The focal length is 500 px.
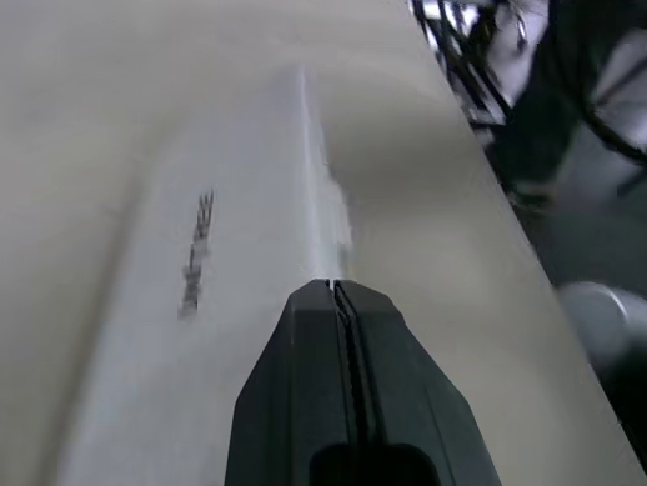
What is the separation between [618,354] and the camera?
0.400 m

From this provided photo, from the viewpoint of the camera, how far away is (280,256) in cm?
12.1

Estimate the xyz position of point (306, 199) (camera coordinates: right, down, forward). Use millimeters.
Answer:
(-5, -12, 134)

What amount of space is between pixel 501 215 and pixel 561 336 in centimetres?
7.3

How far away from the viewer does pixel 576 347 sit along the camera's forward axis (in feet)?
0.686

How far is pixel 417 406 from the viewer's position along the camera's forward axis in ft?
0.211

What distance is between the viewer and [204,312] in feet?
0.394

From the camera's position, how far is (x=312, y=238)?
0.400 ft

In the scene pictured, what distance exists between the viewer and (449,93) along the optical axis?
1.136ft

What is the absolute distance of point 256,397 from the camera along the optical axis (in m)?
0.065

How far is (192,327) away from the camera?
11.8 centimetres

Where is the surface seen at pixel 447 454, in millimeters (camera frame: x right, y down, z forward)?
(15, 26, 61)

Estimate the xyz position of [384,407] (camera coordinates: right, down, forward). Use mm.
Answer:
(8, 21, 63)
